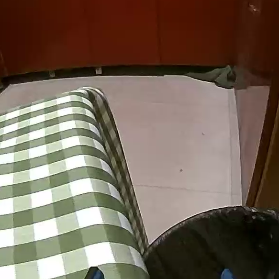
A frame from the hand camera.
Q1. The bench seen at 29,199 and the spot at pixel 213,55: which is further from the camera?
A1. The spot at pixel 213,55

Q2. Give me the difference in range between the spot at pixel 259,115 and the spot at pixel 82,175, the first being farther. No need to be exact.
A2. ~453 millimetres

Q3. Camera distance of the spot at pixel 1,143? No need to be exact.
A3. ~254 millimetres

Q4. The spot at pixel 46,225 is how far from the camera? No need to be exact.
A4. ~171 millimetres

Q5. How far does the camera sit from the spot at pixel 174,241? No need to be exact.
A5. ~288 millimetres

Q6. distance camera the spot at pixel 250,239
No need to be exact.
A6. ~301 millimetres

